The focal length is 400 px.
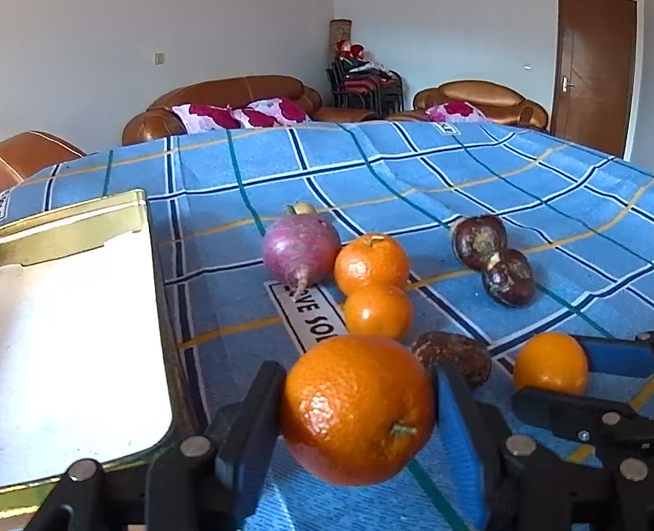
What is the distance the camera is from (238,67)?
10.202 ft

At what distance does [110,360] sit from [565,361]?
229 mm

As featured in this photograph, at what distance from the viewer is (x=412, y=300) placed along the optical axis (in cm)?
24.6

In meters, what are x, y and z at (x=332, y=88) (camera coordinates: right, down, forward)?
(0.034, -1.918, 3.952)

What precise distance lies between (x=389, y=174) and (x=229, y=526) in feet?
1.42

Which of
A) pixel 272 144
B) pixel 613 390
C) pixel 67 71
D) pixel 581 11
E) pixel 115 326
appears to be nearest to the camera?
pixel 613 390

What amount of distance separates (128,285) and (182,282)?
0.137ft

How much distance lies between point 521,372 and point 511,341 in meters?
0.06

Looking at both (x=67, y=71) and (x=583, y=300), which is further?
(x=67, y=71)

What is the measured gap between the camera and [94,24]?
1.90 metres

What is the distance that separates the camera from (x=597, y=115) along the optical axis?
10.478ft

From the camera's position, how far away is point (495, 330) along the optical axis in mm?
213

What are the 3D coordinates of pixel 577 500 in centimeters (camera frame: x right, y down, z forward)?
(4.9, 4.7, 5.6)

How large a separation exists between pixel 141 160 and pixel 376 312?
0.37m

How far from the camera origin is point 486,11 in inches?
128.05

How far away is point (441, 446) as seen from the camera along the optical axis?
14.8 cm

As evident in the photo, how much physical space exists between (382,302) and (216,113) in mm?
2535

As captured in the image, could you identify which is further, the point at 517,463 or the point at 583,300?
the point at 583,300

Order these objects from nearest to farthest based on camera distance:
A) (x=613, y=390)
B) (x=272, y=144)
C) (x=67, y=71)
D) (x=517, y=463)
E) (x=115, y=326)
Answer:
(x=517, y=463) → (x=613, y=390) → (x=115, y=326) → (x=272, y=144) → (x=67, y=71)

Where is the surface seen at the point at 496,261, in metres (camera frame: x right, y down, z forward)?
(0.107, -0.003, 0.233)

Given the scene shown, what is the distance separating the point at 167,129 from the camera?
2.29 metres

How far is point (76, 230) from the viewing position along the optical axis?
0.981ft

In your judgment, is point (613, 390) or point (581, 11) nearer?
point (613, 390)
